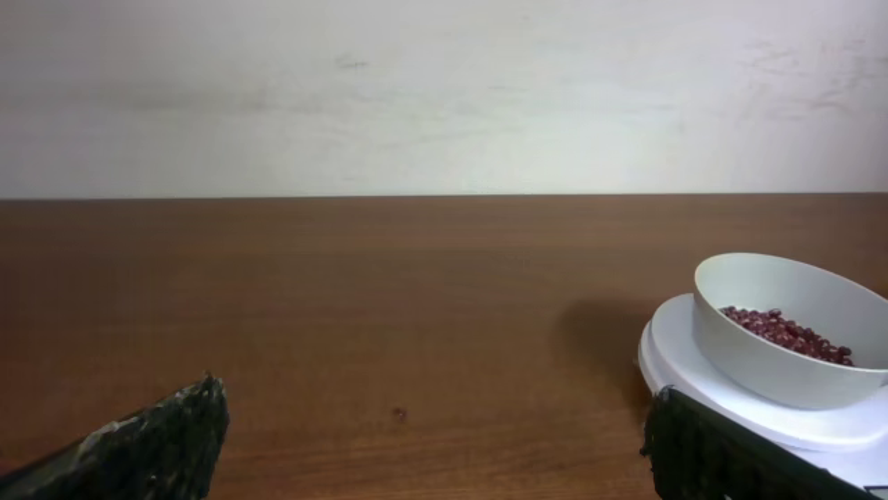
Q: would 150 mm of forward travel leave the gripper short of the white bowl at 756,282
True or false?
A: True
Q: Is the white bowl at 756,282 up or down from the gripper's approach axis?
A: Down
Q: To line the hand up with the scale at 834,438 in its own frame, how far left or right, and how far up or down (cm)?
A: Right by 22.3 cm, then down by 13.5 cm
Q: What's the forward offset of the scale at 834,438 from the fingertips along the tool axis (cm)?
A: 11.1 cm
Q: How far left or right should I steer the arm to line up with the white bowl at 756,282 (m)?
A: Right by 0.236 m
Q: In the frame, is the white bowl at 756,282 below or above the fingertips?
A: Above
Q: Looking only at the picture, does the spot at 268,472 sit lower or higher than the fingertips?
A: Lower
